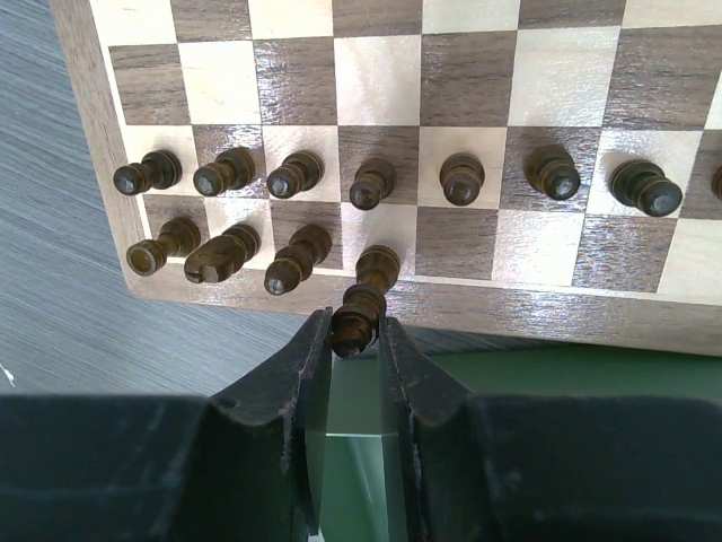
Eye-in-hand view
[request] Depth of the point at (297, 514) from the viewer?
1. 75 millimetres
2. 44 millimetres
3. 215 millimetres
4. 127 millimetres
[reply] 1
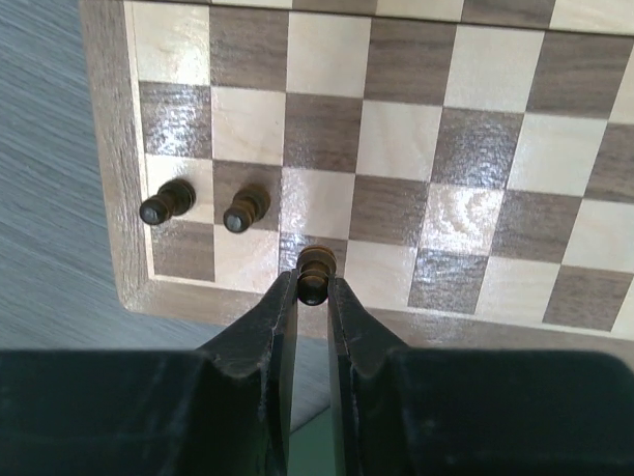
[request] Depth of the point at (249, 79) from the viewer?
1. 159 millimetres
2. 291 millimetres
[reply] 1
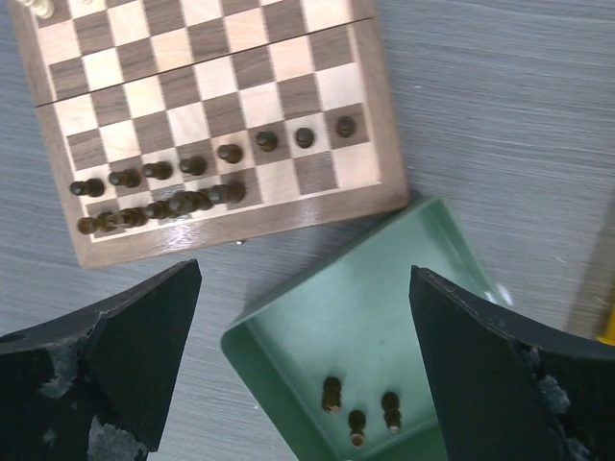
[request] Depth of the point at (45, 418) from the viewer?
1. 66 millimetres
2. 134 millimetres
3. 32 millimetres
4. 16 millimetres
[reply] 1
